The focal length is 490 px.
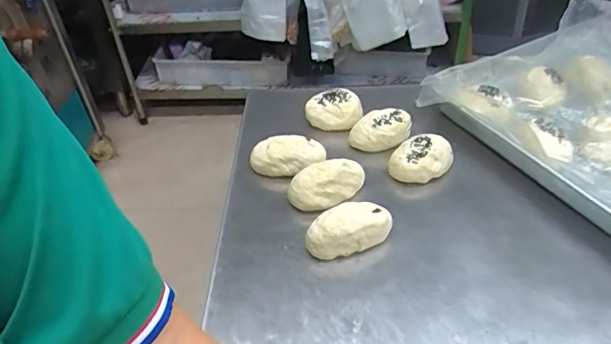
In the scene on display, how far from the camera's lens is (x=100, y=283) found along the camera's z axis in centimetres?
21.5

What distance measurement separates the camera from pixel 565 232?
587 mm

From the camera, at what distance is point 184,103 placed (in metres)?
2.393

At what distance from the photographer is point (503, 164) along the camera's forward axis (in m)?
0.710

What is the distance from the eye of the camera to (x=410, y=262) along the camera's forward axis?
574 millimetres

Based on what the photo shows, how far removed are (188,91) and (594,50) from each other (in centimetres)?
191.5

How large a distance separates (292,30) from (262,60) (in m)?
0.350

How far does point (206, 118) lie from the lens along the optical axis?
2362 millimetres

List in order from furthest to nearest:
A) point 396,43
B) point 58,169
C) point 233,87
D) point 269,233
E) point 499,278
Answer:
point 233,87, point 396,43, point 269,233, point 499,278, point 58,169

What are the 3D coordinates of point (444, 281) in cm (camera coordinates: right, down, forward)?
(15.6, 12.3, 55.1)

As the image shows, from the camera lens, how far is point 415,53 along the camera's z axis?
6.953 ft

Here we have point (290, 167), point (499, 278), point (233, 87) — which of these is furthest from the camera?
point (233, 87)

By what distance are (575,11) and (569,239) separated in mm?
469

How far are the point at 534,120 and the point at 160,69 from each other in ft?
6.671

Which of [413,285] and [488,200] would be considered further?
[488,200]

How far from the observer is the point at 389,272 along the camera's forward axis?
57.0 cm

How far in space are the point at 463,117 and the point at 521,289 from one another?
11.47 inches

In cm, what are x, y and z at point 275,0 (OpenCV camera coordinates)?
(-12.5, -71.3, 203.8)

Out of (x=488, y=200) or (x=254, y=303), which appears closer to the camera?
(x=254, y=303)

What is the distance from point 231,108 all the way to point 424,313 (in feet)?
6.574

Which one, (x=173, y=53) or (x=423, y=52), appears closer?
(x=423, y=52)

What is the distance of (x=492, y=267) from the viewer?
558 millimetres

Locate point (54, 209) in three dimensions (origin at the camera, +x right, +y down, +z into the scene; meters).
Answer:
(-0.108, 0.016, 0.212)
